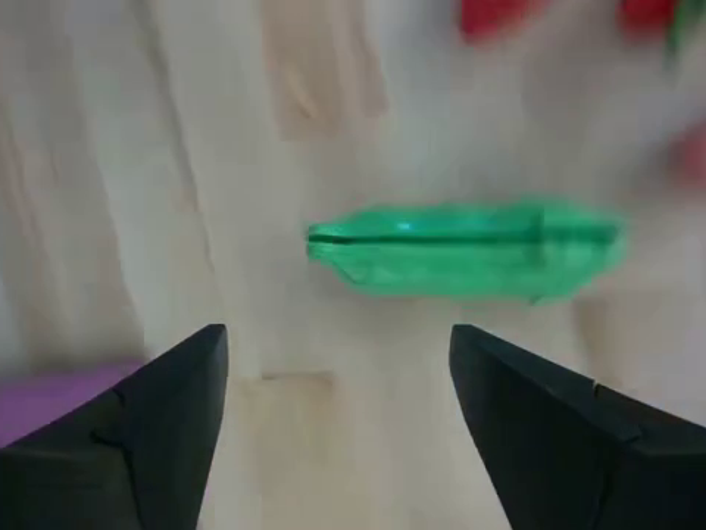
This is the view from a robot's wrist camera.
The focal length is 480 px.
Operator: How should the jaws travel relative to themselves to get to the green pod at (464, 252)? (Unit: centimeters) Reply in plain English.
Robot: 4 centimetres right, 1 centimetre up and 4 centimetres forward from the fingertips.
